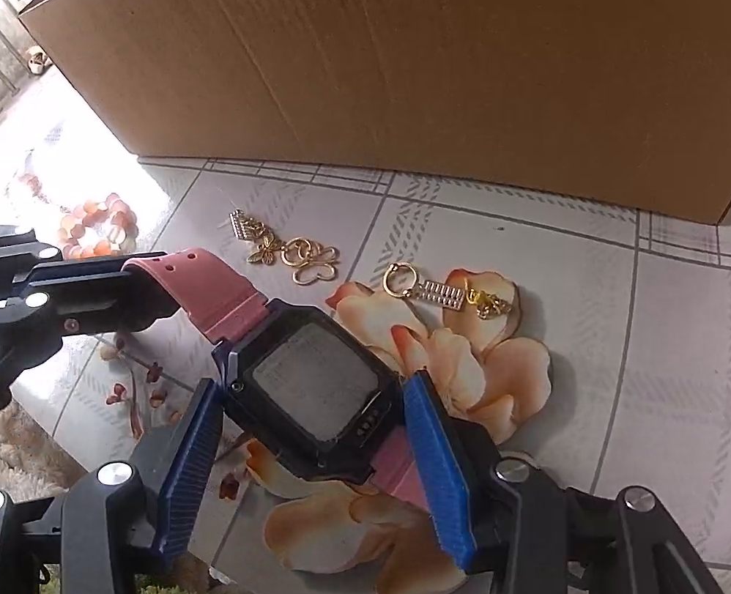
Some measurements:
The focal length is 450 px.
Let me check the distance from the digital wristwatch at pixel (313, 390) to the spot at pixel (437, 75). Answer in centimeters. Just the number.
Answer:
9.9
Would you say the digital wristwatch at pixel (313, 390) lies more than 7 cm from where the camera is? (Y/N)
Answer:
Y.
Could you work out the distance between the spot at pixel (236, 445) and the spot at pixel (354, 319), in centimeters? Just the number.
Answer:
5.9
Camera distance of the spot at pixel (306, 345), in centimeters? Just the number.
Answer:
12.3
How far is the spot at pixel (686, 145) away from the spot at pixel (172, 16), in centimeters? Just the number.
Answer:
17.6
